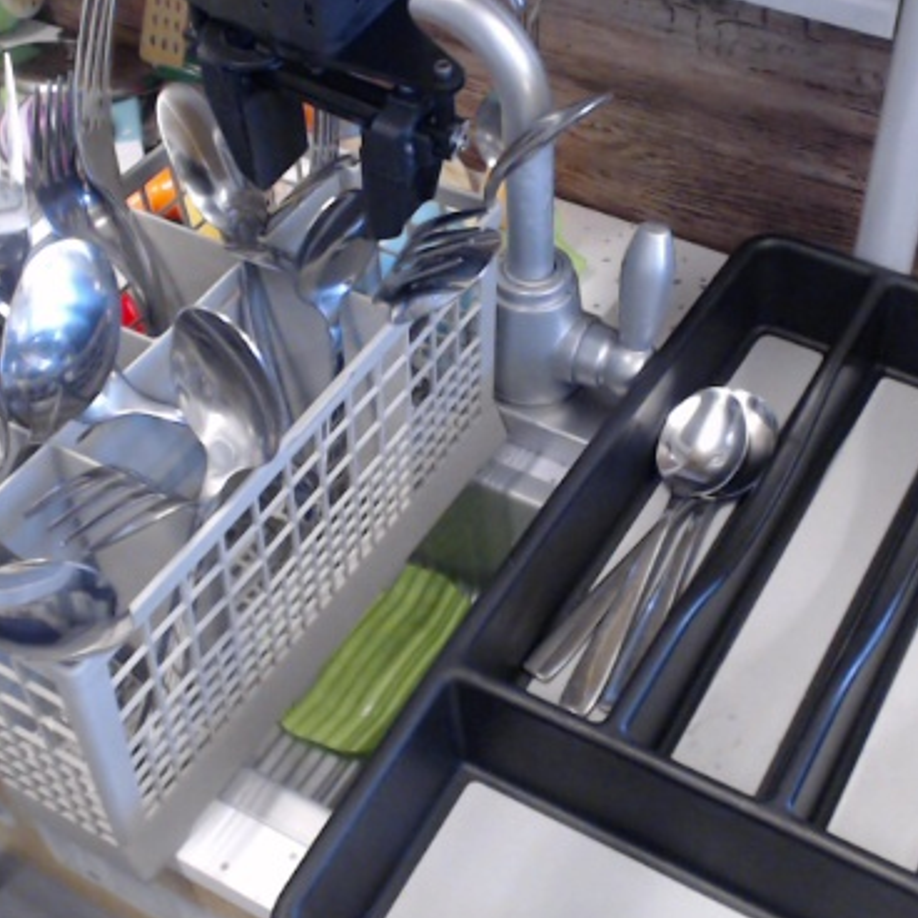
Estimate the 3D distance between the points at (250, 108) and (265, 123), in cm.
1.2
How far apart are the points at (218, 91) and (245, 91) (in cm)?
0.9
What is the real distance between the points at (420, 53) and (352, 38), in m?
0.021
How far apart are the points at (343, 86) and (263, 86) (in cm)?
3.8
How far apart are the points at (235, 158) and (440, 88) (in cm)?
9.6
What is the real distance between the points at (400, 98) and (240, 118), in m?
0.064
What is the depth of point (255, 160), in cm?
49.9
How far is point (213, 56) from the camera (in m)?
0.466
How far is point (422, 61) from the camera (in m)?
0.440
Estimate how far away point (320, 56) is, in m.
0.442
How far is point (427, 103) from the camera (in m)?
0.452
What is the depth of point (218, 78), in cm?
47.0
